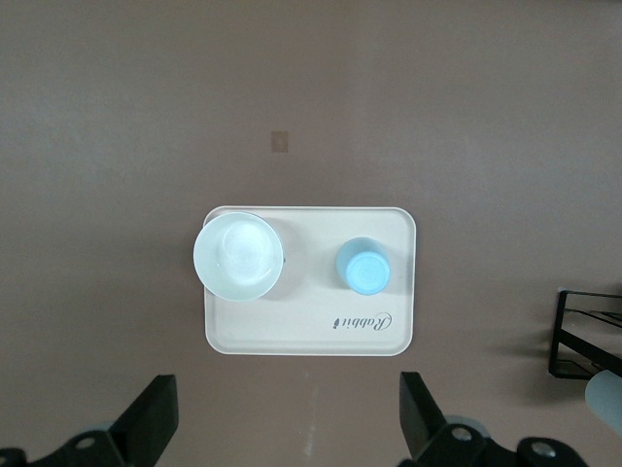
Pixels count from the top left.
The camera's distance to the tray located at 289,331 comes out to 22.3 inches.
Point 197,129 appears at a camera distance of 21.2 inches.
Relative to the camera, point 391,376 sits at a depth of 22.5 inches.
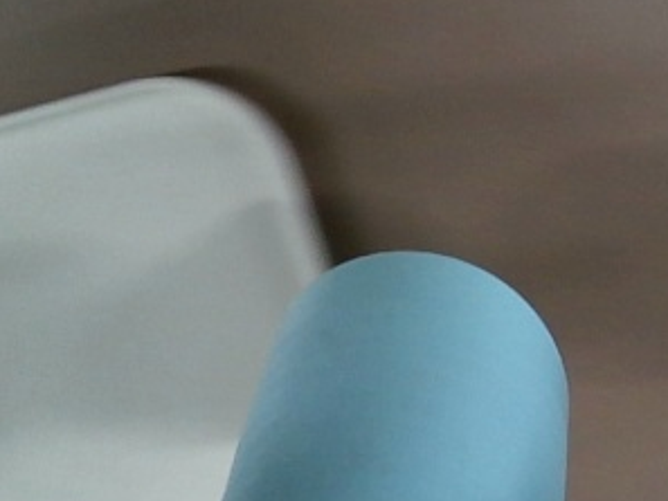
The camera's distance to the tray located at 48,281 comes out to 11.4 inches.
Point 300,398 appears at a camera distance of 6.3 inches.
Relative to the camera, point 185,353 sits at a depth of 11.6 inches.
